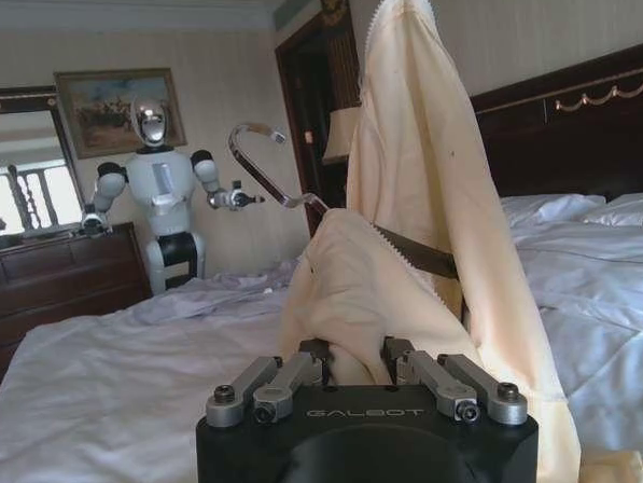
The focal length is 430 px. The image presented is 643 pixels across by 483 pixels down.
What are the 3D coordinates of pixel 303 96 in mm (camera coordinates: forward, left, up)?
(3870, 163, 1308)

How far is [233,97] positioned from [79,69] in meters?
1.15

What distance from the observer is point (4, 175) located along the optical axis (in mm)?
2892

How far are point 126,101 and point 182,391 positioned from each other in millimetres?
3095

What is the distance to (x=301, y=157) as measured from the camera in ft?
12.95

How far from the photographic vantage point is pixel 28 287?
103.45 inches

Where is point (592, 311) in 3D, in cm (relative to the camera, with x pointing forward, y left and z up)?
(76.6, -50.1, -12.8)

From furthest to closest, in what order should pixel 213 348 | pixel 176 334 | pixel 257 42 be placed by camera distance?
pixel 257 42
pixel 176 334
pixel 213 348

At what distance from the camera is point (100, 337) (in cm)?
125.7

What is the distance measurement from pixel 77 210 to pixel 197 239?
61.05 inches

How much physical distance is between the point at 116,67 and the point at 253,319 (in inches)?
114.79

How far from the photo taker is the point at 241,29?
370.7 cm

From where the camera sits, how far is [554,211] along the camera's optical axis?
163.4 cm

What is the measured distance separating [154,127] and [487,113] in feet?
5.13

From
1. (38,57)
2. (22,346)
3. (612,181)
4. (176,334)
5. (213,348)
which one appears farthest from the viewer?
(38,57)

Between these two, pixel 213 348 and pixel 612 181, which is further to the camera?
pixel 612 181

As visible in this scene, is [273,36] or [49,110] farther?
[273,36]

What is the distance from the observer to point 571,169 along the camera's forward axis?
1.81 meters

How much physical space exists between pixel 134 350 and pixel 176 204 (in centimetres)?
98.8

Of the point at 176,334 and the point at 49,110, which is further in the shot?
the point at 49,110

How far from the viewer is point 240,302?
1.25 meters

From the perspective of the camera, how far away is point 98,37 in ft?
10.41

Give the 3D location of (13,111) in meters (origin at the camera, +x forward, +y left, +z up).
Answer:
(2.904, 2.077, 0.875)
